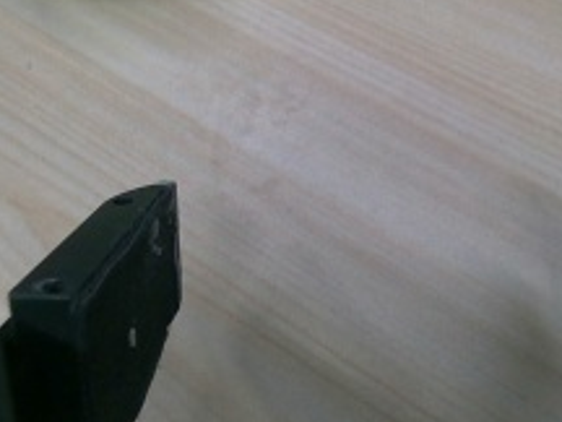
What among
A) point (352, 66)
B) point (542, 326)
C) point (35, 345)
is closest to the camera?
point (35, 345)

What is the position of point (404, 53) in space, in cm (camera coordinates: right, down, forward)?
(3.1, -3.9, 13.6)

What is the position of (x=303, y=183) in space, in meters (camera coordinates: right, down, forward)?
(0.005, -0.006, 0.126)

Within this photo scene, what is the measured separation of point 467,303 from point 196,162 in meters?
0.066

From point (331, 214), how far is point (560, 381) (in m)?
0.055

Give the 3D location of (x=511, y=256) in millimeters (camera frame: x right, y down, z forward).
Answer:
(48, 9, 114)

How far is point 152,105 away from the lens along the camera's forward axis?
138 millimetres

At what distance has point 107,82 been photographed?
143 millimetres

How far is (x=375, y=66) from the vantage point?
13.5cm

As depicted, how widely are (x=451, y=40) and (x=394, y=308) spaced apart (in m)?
0.069

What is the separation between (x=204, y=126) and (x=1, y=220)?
0.050 m

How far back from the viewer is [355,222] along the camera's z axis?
0.121 meters

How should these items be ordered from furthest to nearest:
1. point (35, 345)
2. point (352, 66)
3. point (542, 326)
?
1. point (352, 66)
2. point (542, 326)
3. point (35, 345)

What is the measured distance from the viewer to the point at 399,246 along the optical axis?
118 millimetres

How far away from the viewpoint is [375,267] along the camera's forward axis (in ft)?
0.384

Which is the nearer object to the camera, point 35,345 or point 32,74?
point 35,345

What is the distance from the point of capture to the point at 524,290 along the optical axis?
112 millimetres

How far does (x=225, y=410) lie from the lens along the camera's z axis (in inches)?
4.36

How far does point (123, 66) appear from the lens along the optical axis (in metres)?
0.144

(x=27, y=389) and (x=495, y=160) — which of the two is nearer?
(x=27, y=389)

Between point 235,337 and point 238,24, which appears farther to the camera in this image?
point 238,24

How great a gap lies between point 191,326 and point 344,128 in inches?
2.16

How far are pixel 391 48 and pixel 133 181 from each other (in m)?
0.070
